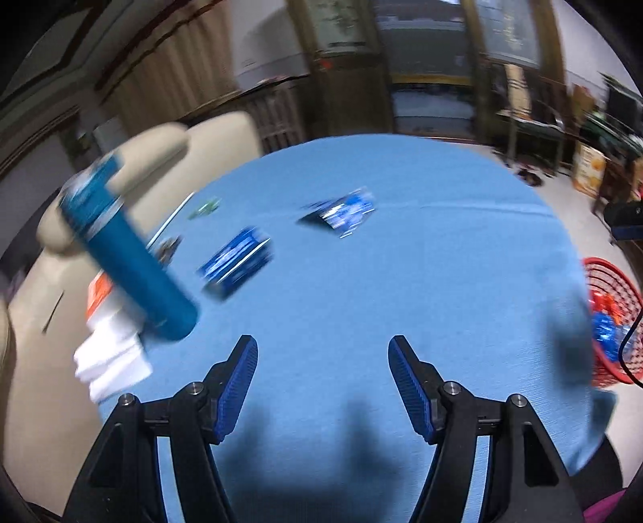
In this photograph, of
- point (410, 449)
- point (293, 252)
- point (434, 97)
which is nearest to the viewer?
point (410, 449)

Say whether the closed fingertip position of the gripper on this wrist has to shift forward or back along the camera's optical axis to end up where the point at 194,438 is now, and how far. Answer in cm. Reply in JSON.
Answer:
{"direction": "back", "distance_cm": 7.8}

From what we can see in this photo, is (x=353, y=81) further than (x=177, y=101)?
No

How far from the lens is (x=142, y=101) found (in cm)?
215.5

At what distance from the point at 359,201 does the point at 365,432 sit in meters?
0.299

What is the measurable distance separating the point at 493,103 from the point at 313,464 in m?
2.952

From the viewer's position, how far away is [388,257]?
0.294m

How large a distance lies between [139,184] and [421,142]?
799 millimetres

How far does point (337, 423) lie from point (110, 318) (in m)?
0.331

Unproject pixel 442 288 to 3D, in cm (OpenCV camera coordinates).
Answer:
(13.3, 1.4, 24.5)

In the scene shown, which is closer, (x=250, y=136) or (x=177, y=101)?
(x=250, y=136)

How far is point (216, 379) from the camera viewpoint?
0.265ft

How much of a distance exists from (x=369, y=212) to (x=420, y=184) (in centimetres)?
13.4

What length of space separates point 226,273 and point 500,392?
311mm

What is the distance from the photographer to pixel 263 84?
1621mm

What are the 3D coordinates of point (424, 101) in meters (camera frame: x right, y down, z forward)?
(1.162, -1.941, 2.071)

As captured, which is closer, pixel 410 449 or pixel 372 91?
pixel 410 449

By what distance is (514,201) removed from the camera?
0.325m

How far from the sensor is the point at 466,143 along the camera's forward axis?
2079 mm

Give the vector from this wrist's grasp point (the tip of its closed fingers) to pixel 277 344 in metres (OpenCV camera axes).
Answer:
(-0.043, 0.035, 0.112)

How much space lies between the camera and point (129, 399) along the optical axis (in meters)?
0.062

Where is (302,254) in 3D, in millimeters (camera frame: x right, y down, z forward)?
(-24, -28, 332)

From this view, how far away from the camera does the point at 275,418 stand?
0.616 feet

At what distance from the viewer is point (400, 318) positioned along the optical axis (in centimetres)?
23.3

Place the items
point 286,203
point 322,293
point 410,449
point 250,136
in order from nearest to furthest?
point 410,449, point 322,293, point 286,203, point 250,136

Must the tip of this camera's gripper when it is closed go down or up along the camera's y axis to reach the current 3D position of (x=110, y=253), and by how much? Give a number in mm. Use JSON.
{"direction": "up", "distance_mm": 55}

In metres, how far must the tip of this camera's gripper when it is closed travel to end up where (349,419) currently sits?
0.098
